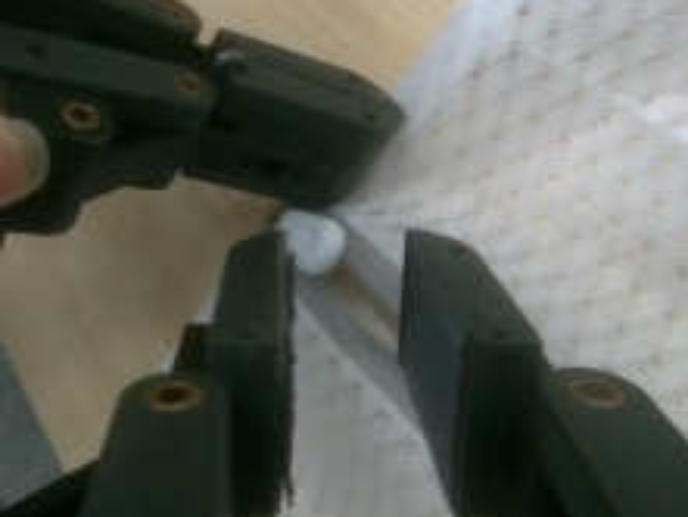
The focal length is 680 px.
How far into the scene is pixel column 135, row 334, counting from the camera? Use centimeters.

About 16.3 centimetres.

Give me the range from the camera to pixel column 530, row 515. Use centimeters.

About 8.7 centimetres.

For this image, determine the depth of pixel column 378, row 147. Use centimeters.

About 13.1 centimetres.

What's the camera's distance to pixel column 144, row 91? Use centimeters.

About 8.3 centimetres.

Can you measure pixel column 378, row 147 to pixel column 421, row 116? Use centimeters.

About 1.3 centimetres.

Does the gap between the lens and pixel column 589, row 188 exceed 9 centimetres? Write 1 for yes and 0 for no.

1

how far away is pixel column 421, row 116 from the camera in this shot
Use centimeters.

About 13.7 centimetres.

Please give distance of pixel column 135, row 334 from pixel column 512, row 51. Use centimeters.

About 10.7 centimetres.

